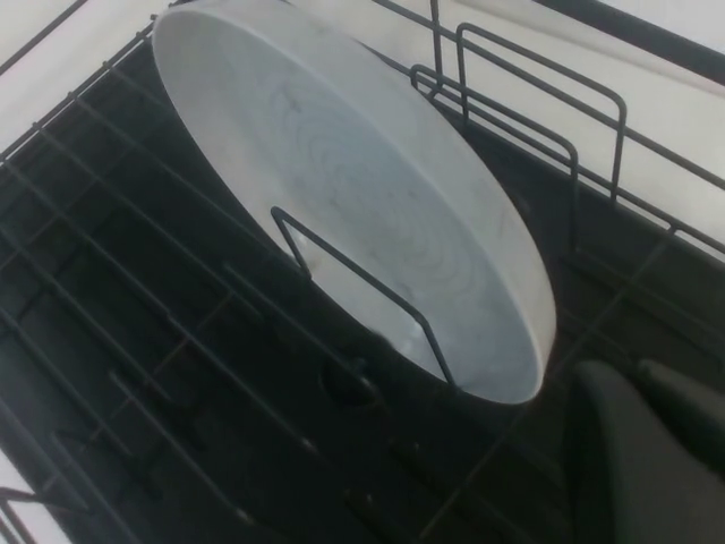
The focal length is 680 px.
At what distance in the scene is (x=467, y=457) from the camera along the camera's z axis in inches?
12.14

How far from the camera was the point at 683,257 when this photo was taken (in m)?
0.331

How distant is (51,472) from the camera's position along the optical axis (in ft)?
1.148

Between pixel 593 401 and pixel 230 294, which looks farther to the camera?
pixel 230 294

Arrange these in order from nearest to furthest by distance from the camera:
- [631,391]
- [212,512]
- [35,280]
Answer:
1. [631,391]
2. [212,512]
3. [35,280]

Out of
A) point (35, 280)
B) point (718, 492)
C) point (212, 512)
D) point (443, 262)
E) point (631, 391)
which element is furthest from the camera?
point (35, 280)

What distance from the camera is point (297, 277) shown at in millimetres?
364

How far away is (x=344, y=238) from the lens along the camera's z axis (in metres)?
0.311

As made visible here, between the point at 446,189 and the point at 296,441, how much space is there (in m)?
0.192

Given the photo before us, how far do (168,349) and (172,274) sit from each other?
0.044 m

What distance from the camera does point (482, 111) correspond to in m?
0.395

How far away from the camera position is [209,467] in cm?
33.2

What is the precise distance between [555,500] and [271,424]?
0.135 metres

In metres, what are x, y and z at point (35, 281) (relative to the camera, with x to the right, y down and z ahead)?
(-0.183, 0.001, 0.399)

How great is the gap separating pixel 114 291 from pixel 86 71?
0.166 metres

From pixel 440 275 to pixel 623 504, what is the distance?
7.48 inches

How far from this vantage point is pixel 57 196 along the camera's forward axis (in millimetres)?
421

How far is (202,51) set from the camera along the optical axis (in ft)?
0.784

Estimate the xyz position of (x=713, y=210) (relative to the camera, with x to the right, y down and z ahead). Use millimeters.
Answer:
(182, -35, 349)

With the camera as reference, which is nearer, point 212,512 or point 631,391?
point 631,391

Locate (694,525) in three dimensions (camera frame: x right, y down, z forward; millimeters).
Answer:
(33, 24, 67)

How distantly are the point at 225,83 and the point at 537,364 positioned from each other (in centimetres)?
15.4

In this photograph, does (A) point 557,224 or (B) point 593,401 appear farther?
(A) point 557,224
